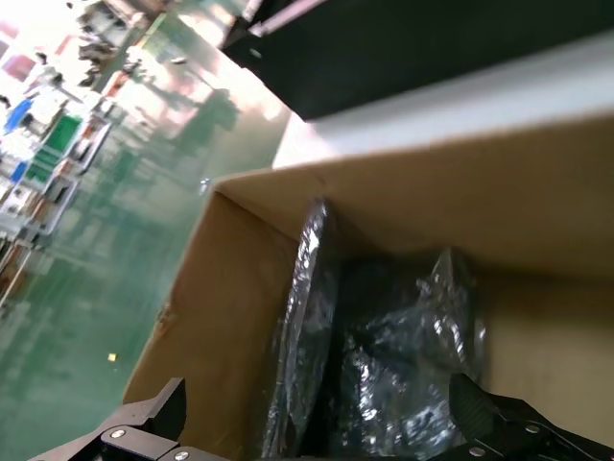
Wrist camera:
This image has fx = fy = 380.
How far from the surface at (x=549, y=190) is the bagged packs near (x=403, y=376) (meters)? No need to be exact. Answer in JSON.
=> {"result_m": 0.16}
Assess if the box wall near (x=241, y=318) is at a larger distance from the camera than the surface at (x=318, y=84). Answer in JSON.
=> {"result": false}
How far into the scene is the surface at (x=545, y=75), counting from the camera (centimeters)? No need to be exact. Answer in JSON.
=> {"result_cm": 33}
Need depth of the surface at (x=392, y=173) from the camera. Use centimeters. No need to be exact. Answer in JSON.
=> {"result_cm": 20}
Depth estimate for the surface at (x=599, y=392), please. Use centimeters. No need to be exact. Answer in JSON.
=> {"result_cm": 22}
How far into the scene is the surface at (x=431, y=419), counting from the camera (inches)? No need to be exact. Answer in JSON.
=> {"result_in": 10}
